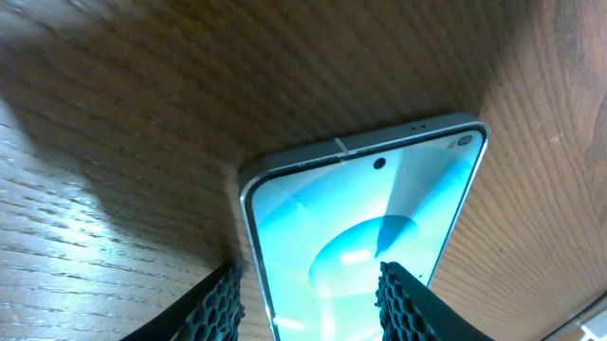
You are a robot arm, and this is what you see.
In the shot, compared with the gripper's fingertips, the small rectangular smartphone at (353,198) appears higher.
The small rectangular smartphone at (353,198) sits 8.3 cm from the camera.
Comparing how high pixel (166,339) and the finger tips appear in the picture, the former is lower.
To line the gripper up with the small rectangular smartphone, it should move 1.4 cm right and 2.9 cm up.
